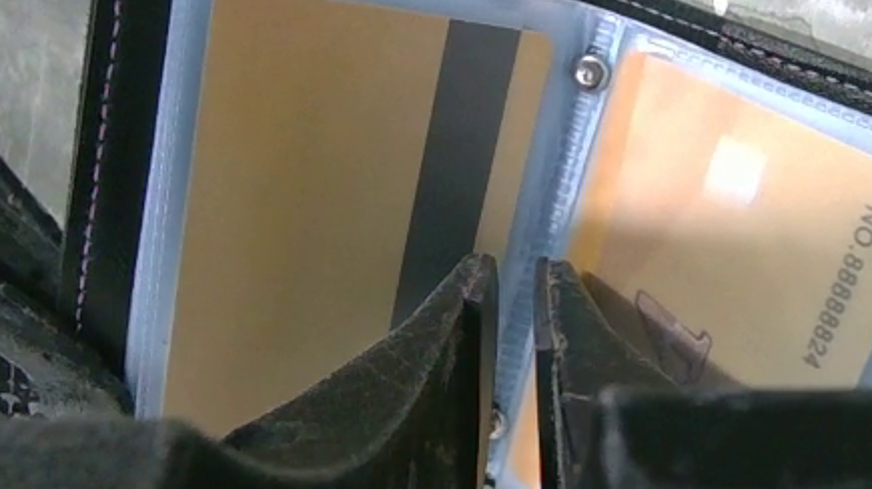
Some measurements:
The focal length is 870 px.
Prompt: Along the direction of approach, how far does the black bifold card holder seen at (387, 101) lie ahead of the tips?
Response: 11 mm

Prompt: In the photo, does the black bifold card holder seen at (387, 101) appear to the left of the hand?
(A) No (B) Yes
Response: B

